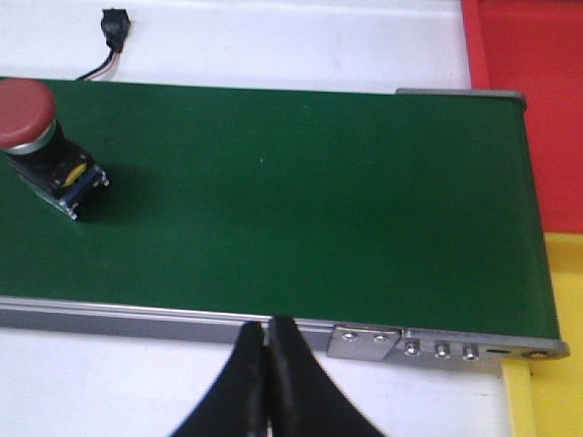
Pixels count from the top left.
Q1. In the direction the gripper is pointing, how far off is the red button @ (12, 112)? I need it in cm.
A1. 12.4

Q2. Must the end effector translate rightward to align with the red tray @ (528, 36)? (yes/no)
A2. Yes

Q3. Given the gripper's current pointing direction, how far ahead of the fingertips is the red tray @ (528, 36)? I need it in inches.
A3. 14.0

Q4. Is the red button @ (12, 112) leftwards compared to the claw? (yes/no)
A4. Yes

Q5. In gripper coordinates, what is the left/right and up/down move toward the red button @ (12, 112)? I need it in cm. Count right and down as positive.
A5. -11.3, -3.8

